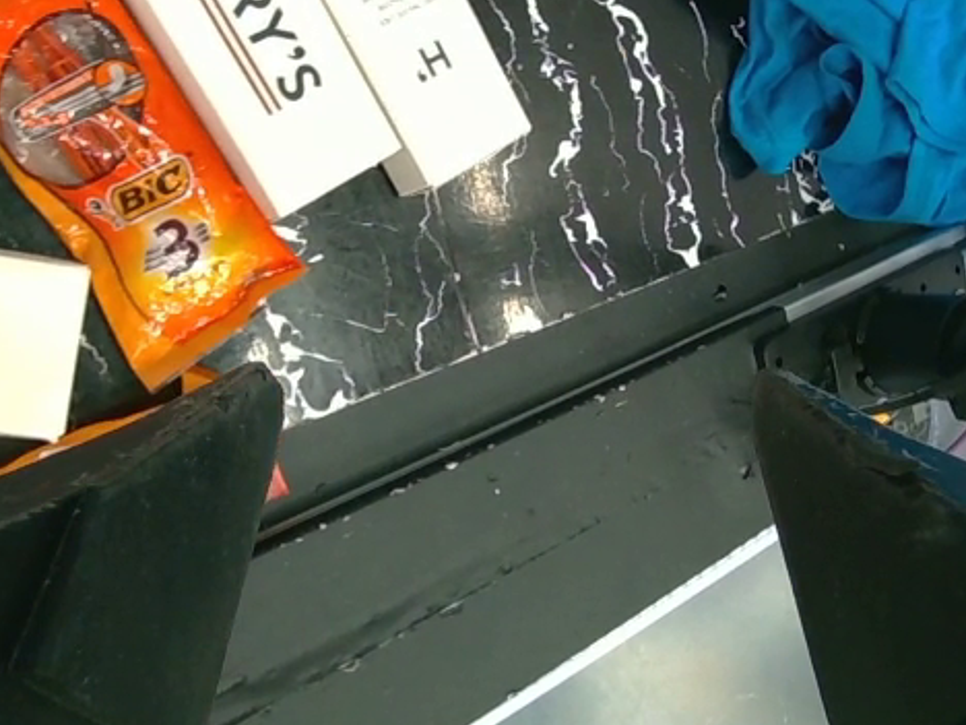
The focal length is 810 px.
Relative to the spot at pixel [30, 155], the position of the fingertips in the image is lower.
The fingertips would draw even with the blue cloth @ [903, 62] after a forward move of 31.8 cm.
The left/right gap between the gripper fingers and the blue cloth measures 21.5 cm right.
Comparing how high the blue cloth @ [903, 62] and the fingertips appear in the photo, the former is higher.
